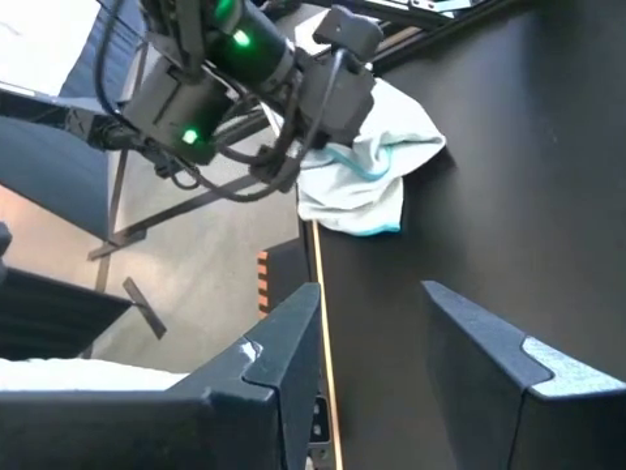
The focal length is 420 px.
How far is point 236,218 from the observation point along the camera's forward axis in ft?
6.113

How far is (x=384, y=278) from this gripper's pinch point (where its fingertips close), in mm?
346

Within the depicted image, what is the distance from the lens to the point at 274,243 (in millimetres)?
1688

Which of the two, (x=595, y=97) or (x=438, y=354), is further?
(x=595, y=97)

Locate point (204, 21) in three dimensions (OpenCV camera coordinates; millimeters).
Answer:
(-74, -146, 293)

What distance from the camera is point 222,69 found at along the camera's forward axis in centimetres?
33.2

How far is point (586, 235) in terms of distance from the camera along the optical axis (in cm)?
35.7

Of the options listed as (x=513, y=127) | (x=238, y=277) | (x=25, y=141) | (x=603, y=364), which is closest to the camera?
(x=603, y=364)

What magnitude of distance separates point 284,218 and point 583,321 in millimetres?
1425

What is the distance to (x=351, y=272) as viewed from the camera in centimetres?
47.4

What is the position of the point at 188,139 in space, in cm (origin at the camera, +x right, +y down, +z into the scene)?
(-9.6, -7.4, 33.5)

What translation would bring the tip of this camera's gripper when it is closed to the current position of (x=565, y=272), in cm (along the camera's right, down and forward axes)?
(20.2, 1.5, 24.7)

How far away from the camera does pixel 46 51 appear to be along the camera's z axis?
2.553 meters

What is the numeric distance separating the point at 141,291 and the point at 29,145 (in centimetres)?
93.0

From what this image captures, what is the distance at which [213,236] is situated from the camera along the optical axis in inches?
74.91

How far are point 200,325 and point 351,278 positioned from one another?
1.396 meters

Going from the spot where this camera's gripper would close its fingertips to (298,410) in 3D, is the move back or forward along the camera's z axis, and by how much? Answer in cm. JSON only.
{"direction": "back", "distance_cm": 3.8}

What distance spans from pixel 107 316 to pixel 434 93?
1.858 metres

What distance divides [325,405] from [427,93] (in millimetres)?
377

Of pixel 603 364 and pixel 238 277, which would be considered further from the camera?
pixel 238 277

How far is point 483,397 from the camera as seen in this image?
0.233ft

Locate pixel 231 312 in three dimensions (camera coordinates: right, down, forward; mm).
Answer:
(-313, 300, 1672)

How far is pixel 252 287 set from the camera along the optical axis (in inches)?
65.54

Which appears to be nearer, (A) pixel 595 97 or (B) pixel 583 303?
(B) pixel 583 303

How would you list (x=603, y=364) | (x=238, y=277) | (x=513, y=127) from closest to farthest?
1. (x=603, y=364)
2. (x=513, y=127)
3. (x=238, y=277)

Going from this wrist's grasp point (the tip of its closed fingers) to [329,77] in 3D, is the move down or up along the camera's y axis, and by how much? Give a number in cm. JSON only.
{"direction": "up", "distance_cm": 14.5}

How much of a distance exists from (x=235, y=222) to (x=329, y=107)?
1.558 metres
